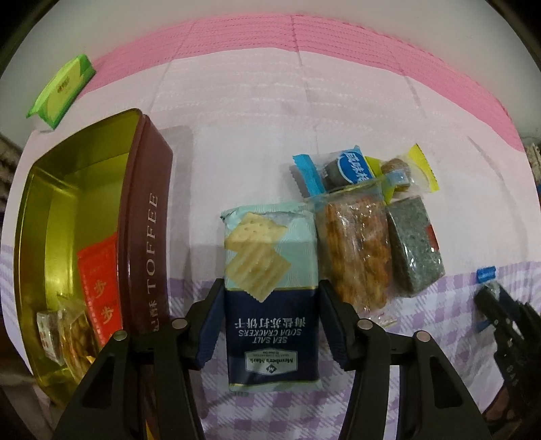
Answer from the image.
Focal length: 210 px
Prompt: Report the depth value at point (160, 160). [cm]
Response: Approximately 11.3 cm.

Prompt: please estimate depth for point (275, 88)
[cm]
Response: Approximately 15.1 cm.

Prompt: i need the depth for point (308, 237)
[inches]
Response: Approximately 4.4 in.

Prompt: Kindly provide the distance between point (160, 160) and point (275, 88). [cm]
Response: Approximately 11.4 cm.

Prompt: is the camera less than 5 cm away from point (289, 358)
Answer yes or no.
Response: No.

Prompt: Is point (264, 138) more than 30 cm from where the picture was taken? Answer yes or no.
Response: No.

